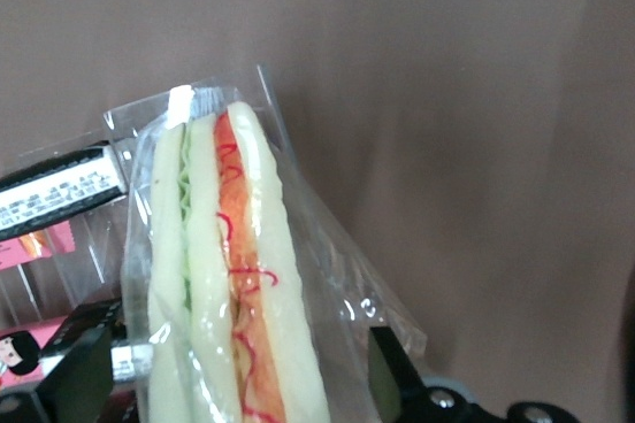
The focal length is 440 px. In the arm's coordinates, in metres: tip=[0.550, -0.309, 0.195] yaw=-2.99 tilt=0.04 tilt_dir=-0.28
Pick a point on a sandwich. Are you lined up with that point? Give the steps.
Sandwich: pixel (232, 294)
Going straight down, the gripper lands at: (244, 332)
Offset right in the picture ~ -0.002 m
Offset up in the picture ~ 0.019 m
Picture right, in the arm's axes = (cos(yaw), sin(yaw)) = (cos(-2.99), sin(-2.99)) = (-0.989, -0.151)
Picture up, in the arm's axes = (-sin(yaw), cos(yaw)) = (0.151, -0.989)
Move = offset right * picture right + offset up * picture up = -0.002 * (-0.989, -0.151) + 0.019 * (0.151, -0.989) = (0.005, -0.018) m
Goal = tip + move = (0.550, -0.309) + (0.005, -0.018) = (0.555, -0.327) m
Distance to move = sqrt(0.005**2 + (-0.018)**2) = 0.019 m
Lined up (within 0.02 m)? 0.019 < 0.02, so yes
